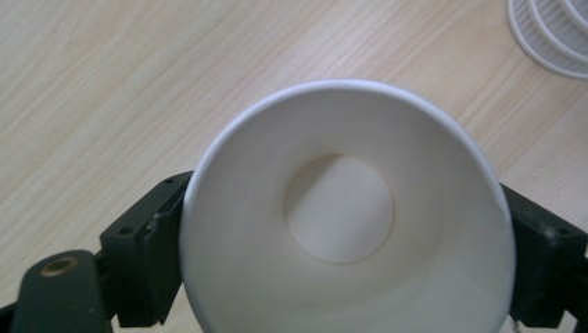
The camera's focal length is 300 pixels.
- Distance from camera to the surface at (x=89, y=204): does it exceed 28 centimetres?
- no
- Distance from camera to the surface at (x=448, y=292): does it exceed 4.9 centimetres?
- yes
- Distance from camera to the cup @ (x=347, y=222): does it exceed 5 centimetres?
- yes
- Distance from camera to the surface at (x=504, y=271): does it exceed 10 centimetres?
- no
